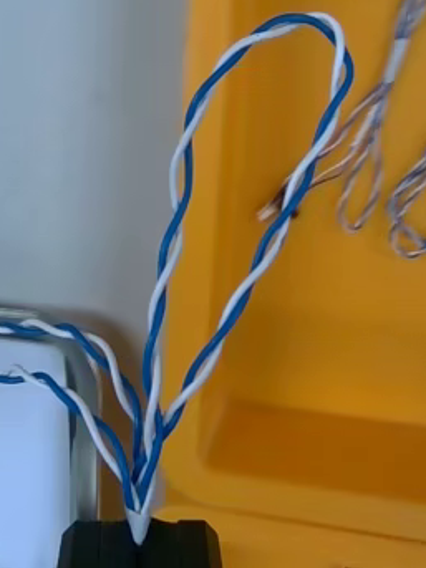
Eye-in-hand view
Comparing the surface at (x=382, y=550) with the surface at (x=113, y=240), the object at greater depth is the surface at (x=113, y=240).
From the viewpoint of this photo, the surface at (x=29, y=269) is 335 mm away.
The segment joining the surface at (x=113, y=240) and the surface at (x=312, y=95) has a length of 119 mm.
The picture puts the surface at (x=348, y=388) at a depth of 329 mm.
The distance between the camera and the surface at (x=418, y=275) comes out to 313 mm.
